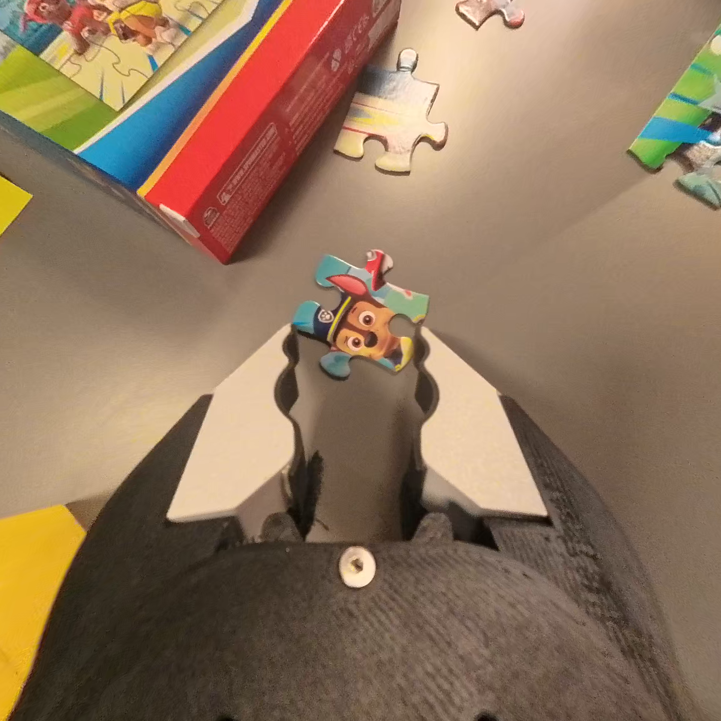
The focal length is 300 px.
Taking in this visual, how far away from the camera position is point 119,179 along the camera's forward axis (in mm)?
119

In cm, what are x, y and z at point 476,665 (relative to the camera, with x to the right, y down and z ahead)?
(1.6, 4.1, 4.0)

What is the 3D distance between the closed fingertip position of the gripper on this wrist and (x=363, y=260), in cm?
3.9

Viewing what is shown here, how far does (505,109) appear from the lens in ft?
0.567

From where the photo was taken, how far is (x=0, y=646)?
8.6cm

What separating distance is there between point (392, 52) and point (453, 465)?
0.753ft

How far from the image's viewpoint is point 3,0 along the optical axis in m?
0.127

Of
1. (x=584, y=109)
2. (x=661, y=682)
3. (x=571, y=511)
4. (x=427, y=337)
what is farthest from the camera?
(x=584, y=109)

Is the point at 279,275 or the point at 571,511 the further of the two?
the point at 279,275

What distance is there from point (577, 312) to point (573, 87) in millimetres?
135

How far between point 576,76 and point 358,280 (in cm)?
17.9

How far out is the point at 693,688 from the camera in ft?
0.441

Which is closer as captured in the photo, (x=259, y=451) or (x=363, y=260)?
(x=259, y=451)

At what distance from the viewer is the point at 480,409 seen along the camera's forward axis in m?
0.087

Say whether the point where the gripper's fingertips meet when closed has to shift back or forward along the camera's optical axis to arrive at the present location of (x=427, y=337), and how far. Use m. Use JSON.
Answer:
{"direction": "back", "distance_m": 0.029}

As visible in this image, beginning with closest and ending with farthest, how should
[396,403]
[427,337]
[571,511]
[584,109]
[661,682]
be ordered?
1. [661,682]
2. [571,511]
3. [427,337]
4. [396,403]
5. [584,109]

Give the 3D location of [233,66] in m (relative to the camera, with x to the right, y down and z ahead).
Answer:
(-0.053, -0.124, 0.127)

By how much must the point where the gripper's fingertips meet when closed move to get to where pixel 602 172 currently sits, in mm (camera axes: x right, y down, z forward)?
(135, -90, 17)

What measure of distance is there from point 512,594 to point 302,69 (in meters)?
0.192

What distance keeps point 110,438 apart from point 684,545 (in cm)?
27.7

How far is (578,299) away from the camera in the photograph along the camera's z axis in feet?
0.521

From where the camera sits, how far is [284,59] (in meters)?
0.129

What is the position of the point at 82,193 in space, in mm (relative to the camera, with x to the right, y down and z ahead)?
(-147, -89, 160)

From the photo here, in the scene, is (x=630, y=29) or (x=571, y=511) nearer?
(x=571, y=511)

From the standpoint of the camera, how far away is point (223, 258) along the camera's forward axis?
152 mm

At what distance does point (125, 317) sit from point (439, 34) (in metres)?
0.239

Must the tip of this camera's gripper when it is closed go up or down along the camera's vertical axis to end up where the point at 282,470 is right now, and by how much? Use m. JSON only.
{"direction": "down", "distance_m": 0.040}
